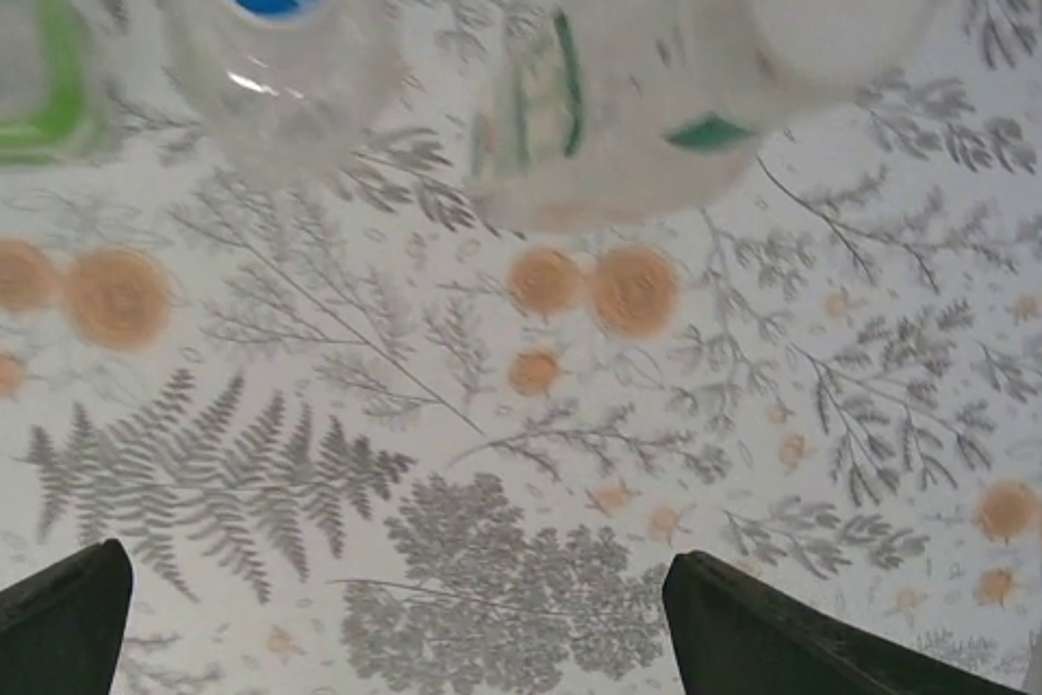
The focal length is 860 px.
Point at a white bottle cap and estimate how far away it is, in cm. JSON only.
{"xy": [839, 3], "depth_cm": 15.7}
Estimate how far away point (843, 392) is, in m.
0.39
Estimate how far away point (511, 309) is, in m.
0.36
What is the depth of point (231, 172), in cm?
33.9
